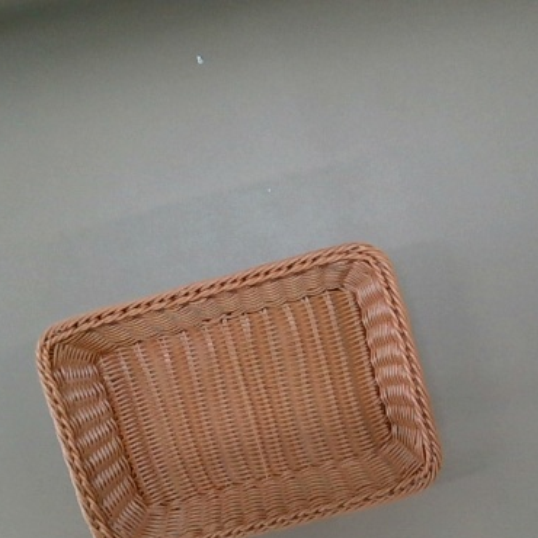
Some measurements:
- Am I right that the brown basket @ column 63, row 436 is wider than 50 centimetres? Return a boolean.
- false
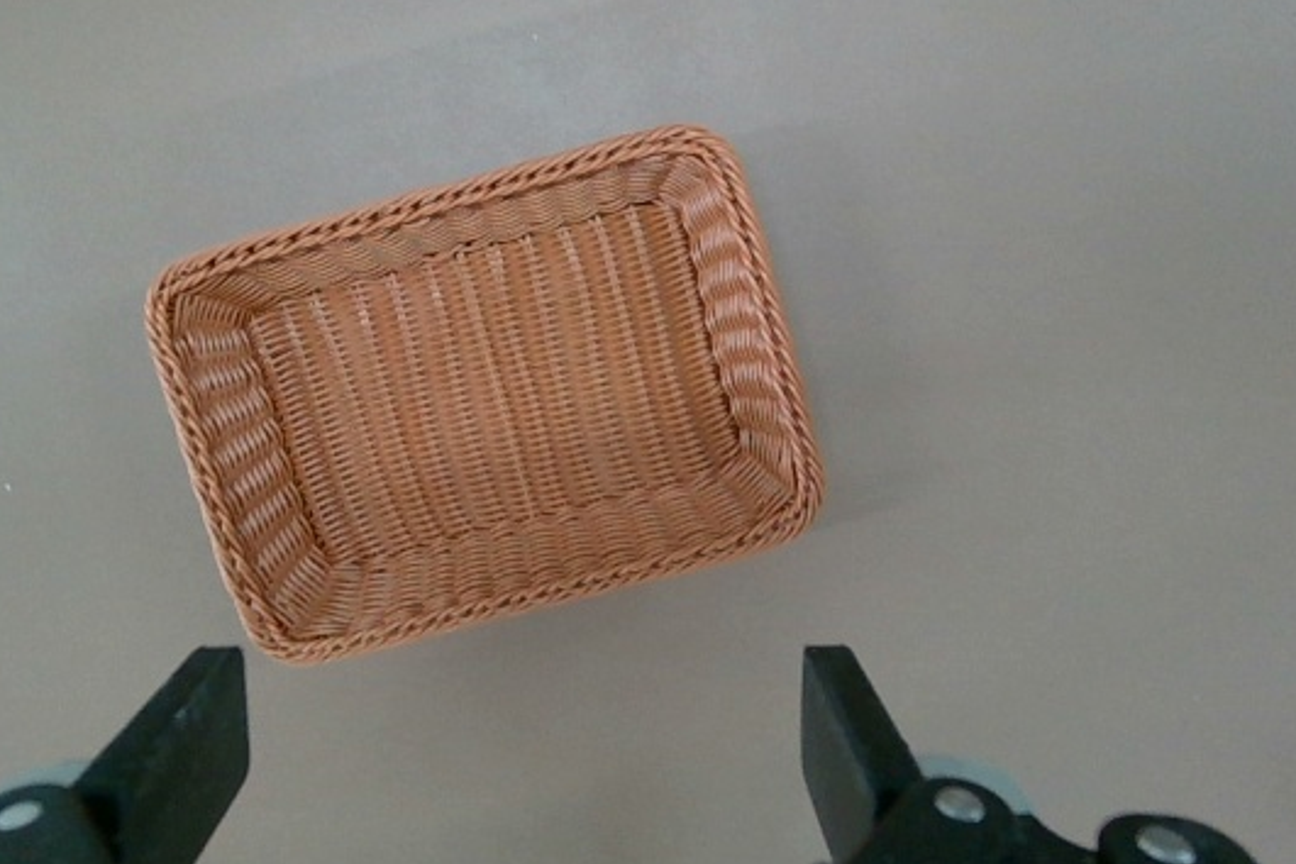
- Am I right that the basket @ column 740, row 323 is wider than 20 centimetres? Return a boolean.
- true
